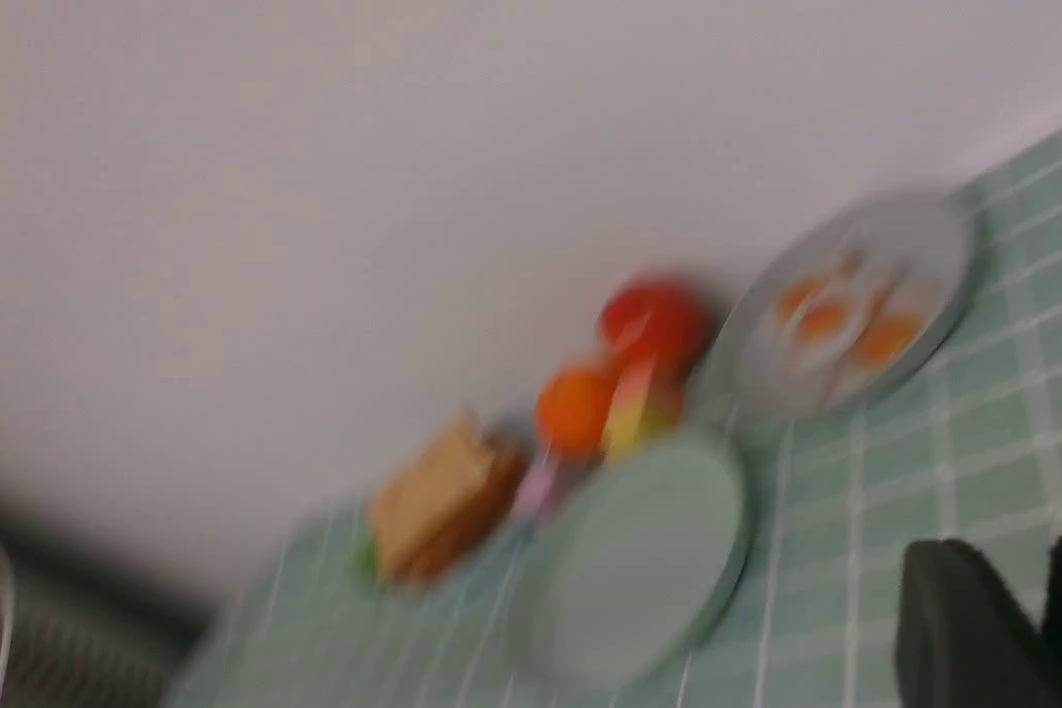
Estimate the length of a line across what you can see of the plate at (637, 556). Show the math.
True size ≈ 17.6 cm
Edges: (535, 678), (735, 462)
Apparent size = √((735 − 535)² + (678 − 462)²) = 294 px
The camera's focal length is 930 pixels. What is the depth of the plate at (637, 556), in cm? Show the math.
Distance = focal length × true size / apparent size = 930 × 17.6 / 294 = 55.7 cm
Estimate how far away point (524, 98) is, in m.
0.587
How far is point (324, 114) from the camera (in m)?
0.619
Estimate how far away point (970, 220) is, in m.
0.546
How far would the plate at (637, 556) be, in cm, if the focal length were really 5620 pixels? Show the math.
Distance = focal length × true size / apparent size = 5620 × 17.6 / 294 = 336.4 cm
